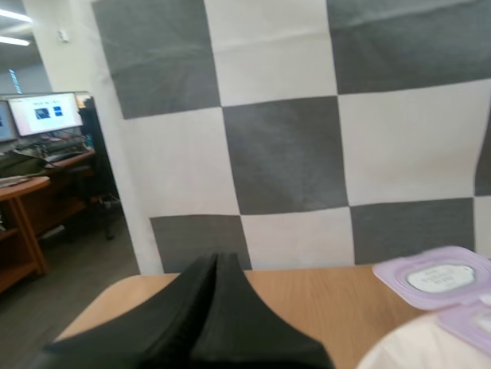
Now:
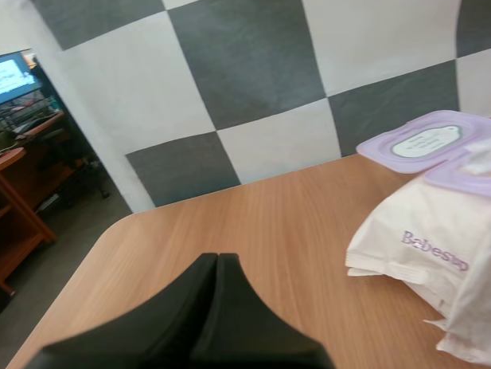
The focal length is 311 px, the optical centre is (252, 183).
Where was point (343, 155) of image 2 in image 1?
[356, 263]
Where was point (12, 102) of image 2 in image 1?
[52, 133]
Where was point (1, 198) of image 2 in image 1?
[11, 220]
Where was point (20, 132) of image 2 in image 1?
[50, 161]
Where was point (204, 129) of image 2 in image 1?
[230, 211]
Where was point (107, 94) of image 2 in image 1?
[150, 162]
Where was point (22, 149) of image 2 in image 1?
[48, 179]
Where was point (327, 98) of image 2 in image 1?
[349, 207]
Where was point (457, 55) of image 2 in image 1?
[475, 194]
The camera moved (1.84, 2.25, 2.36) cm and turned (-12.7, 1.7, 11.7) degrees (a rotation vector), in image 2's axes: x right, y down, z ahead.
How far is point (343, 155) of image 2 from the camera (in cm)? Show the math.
In image 1: (356, 263)
Lens distortion: small
Without the rotation = (356, 263) rotated by (12.7, -1.7, -11.7) degrees = (350, 172)
Shift in y = 172 − 155 = 17 px
Pixels from centre = 172 − 183 = -11 px
Depth = (focal length × move down − pixels from centre × move ahead) / shift = (311 × 2.25 − (-11) × 2.36) / 17 = (699.75 − (-25.96)) / 17 = 725.71 / 17 = 42.7 cm
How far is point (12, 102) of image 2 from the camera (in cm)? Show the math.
In image 1: (52, 133)
Lens distortion: small
Without the rotation = (52, 133) rotated by (12.7, -1.7, -11.7) degrees = (15, 104)
Shift in x = 15 − 12 = 3 px, too small to triangulate
Depth by eye ≈ 295.6 cm
